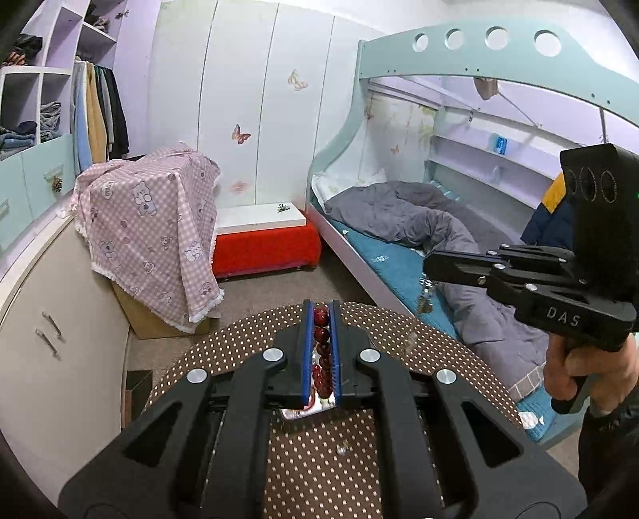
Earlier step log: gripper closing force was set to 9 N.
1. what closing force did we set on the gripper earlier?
It was set to 9 N.
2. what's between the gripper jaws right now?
A string of dark red beads is between the jaws.
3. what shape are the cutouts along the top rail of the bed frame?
They are round holes.
4. How much deeper does the spot at pixel (457,158) sit in the image than the dotted counter at (248,339)? Answer in mm. A rough figure will do. Leave out the unit.
1366
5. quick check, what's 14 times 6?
14 times 6 is 84.
6. checking depth order, the spot at pixel (126,248) or the spot at pixel (362,379) nearer the camera?
spot at pixel (362,379)
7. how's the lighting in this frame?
Bright and fairly even
